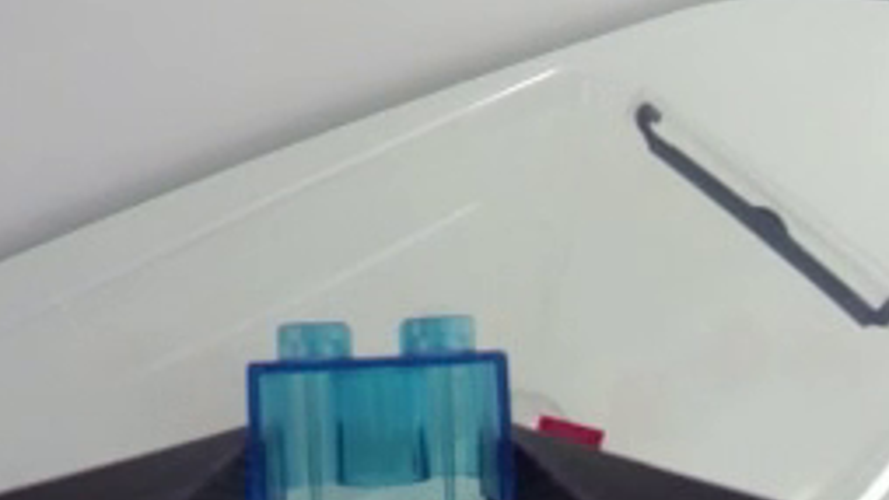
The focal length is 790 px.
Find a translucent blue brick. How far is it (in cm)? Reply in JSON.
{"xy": [379, 431], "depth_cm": 9.5}
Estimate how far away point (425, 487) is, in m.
0.10
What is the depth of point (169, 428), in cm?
26.8
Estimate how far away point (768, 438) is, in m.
0.36
